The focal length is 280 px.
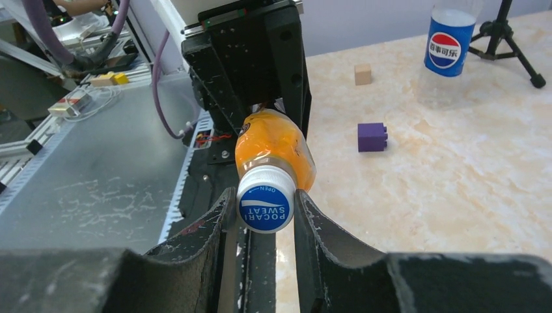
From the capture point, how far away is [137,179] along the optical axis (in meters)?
0.49

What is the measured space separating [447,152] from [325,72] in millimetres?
325

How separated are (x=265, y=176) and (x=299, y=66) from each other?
92mm

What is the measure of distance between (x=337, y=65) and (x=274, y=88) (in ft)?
1.56

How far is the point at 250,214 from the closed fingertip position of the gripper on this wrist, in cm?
1.7

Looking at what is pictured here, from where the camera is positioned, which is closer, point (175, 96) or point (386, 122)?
point (386, 122)

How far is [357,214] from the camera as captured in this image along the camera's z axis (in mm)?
367

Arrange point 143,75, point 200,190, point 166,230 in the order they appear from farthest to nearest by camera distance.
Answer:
point 143,75 > point 200,190 > point 166,230

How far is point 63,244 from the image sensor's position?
424 millimetres

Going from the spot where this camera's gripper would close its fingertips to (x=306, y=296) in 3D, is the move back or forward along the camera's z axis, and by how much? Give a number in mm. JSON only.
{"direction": "back", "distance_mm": 70}

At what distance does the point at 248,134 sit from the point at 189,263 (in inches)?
4.80

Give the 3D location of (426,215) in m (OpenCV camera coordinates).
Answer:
(0.185, 0.070, 0.345)

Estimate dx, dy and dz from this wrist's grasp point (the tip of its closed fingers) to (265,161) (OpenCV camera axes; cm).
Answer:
(-0.2, -1.9, 0.1)

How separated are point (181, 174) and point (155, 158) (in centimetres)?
8.9

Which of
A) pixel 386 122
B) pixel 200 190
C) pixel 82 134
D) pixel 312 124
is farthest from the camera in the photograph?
pixel 82 134

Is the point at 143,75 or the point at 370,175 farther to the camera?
the point at 143,75

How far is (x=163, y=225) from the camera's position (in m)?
0.41

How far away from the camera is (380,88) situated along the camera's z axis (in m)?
0.55

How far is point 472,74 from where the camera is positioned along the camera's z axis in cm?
52.3

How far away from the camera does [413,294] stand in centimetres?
3.1

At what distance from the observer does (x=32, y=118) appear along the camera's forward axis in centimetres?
179.0

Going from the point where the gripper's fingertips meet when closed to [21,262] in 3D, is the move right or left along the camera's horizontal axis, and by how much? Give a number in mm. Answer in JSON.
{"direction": "left", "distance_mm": 26}

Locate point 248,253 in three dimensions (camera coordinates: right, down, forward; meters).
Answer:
(-0.035, 0.122, 0.363)

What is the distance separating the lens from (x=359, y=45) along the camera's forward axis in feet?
2.42

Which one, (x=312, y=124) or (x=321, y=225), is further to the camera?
(x=312, y=124)

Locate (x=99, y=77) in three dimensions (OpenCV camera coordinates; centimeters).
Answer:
(-56.1, -25.7, 88.3)

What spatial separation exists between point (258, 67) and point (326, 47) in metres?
0.60
